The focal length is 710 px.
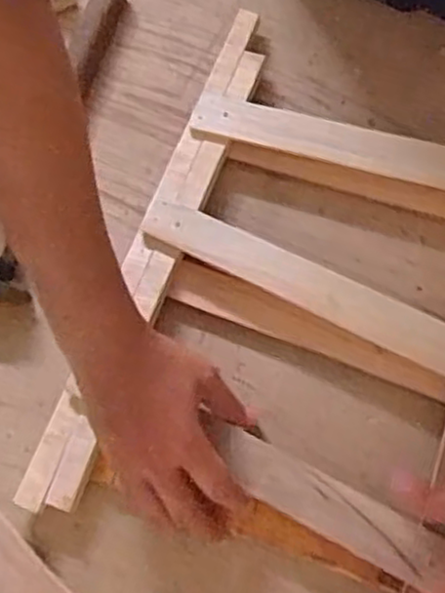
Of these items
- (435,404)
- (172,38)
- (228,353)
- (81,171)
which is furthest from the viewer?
(172,38)

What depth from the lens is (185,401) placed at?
46.3cm

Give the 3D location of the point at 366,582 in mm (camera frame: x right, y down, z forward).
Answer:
(95, 185, 484)

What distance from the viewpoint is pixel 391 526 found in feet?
1.567

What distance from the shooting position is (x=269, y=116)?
57.7 cm

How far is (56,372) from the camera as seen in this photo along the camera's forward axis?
0.567m

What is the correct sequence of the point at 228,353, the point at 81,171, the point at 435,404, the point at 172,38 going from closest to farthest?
the point at 81,171, the point at 435,404, the point at 228,353, the point at 172,38

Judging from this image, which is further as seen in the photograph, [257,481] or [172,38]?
[172,38]

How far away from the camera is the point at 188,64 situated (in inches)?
24.55

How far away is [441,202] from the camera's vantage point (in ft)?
1.762

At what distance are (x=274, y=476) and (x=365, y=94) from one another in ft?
1.073

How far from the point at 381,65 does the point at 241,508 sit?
1.251 feet

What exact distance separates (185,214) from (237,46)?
0.163 m

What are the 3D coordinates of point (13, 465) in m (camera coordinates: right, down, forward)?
(-0.153, 0.123, 0.560)

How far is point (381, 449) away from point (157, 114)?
337 millimetres

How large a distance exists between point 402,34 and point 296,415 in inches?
13.48

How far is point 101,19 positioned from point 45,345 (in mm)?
300

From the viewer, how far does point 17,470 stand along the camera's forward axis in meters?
0.557

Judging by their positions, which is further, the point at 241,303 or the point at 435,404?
the point at 241,303

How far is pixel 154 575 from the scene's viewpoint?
51.8cm

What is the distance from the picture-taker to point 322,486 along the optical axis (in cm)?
49.7

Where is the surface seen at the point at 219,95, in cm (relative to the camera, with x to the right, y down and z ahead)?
(-0.3, -17.0, 58.1)

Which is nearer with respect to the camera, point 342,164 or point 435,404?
point 435,404
